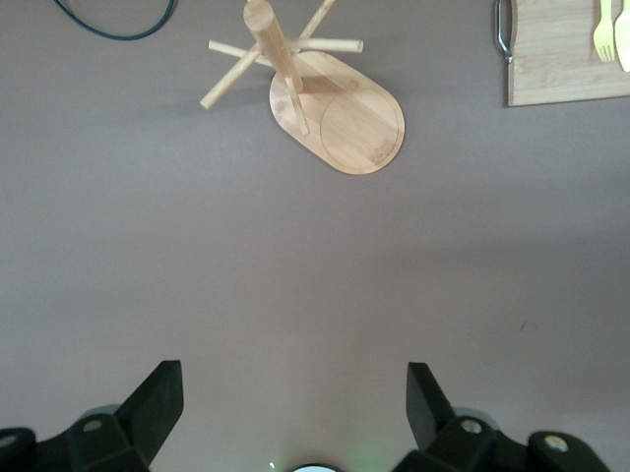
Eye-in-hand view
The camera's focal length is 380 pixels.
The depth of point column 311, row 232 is 62.6 centimetres.
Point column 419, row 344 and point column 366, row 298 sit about 12.5 centimetres from each other.
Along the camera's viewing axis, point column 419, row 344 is 65.6 centimetres out.
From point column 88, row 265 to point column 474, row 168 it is 66.2 centimetres.
